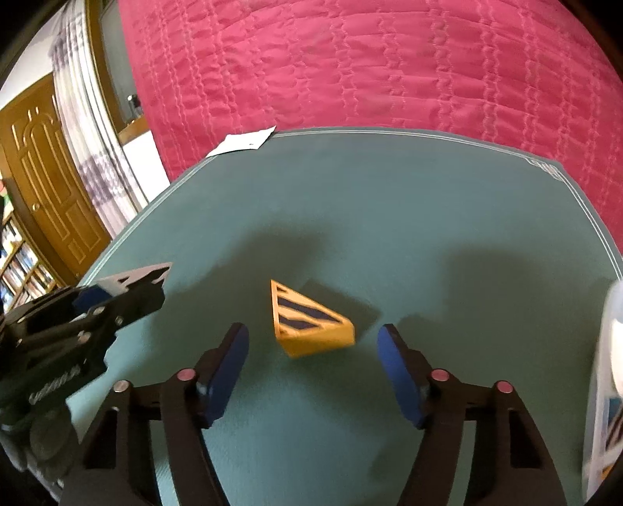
**Quick one: depth of the surface at <304, 178>, in centimeters? Just the number.**
29.7

**which is nearer, the surface at <364, 246> or the surface at <169, 91>**
surface at <364, 246>

**distance from camera to the surface at <400, 68>, in centimeters? Just the number.**
32.6

